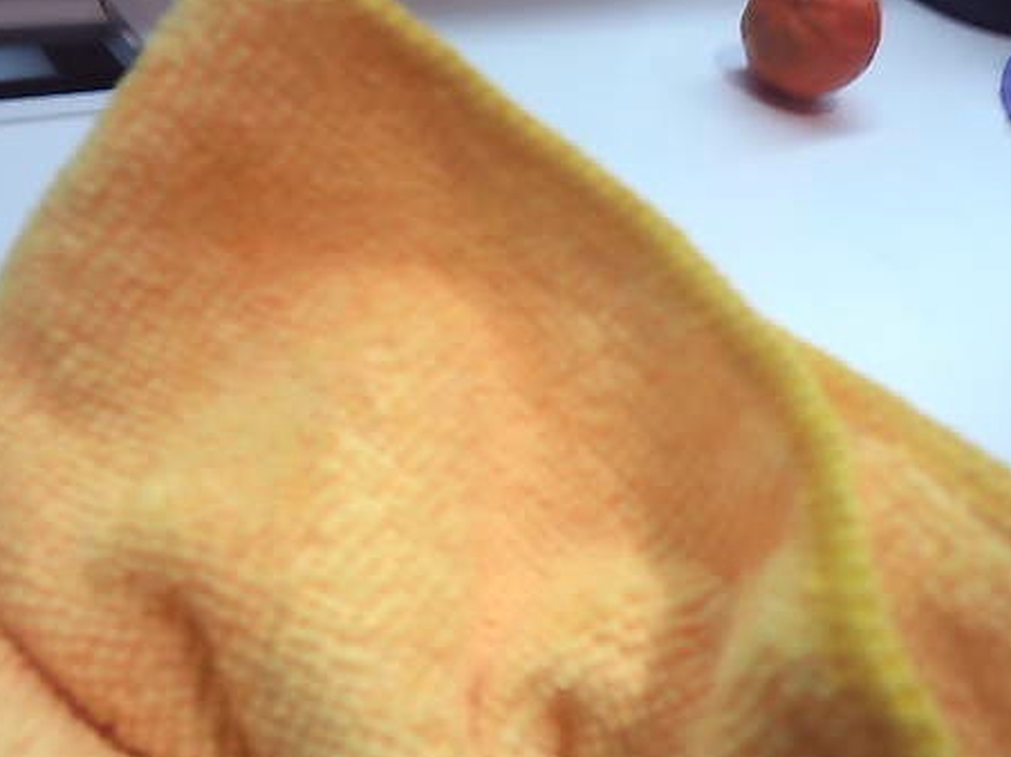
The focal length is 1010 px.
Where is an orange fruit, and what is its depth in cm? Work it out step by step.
Pixel: (810, 25)
Endpoints: (740, 33), (879, 33)
Span in the image = 879 − 740 = 139 px
Real span ≈ 7.8 cm
Distance = focal length × real span ÷ span in the image = 1010 × 7.8 ÷ 139 = 56.7 cm
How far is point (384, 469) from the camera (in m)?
0.104
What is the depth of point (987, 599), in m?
0.094
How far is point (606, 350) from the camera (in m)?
0.111
